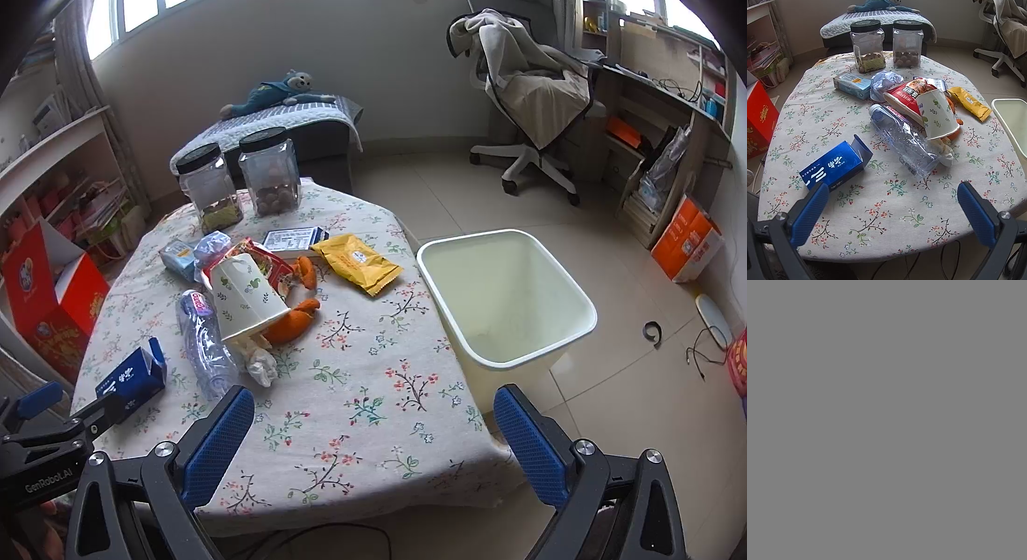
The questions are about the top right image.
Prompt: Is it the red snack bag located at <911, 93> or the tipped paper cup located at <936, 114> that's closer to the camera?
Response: tipped paper cup

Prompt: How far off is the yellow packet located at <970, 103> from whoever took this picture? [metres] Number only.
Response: 0.362

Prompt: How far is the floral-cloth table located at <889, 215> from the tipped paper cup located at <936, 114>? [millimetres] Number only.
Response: 184

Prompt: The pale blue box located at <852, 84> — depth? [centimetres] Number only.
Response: 37.4

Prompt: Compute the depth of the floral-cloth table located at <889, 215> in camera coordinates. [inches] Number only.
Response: 9.0

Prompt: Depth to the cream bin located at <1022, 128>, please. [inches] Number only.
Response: 16.4

